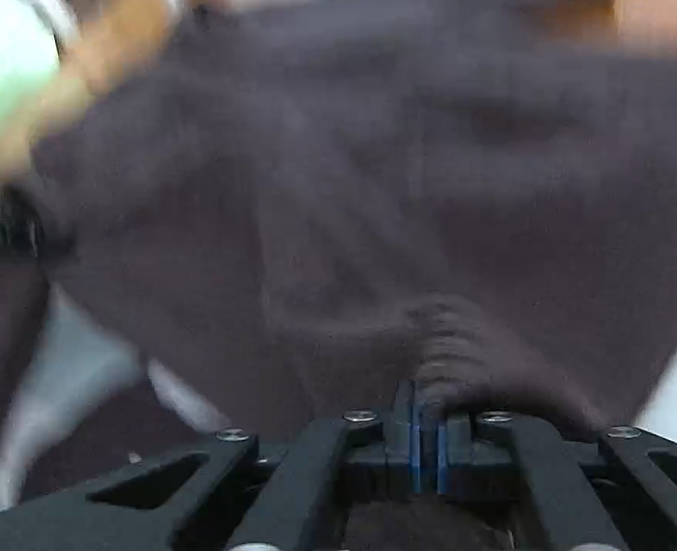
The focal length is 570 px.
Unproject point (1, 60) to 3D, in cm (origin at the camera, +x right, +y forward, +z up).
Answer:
(-68.0, 94.5, 40.9)

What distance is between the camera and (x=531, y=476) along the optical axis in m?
0.075

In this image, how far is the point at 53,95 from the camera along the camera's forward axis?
0.912 m

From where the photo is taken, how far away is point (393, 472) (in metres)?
0.095

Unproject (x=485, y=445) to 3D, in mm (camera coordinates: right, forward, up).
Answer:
(26, 98, -30)

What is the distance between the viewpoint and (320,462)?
0.085 m

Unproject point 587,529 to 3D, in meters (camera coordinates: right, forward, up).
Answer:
(0.029, 0.060, -0.031)

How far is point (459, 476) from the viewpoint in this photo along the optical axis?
93mm

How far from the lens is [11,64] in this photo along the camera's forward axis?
37.88 inches

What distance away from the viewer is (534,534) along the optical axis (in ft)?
0.220

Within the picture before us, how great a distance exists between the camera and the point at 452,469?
9.3 cm

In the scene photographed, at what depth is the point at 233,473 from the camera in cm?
8.4
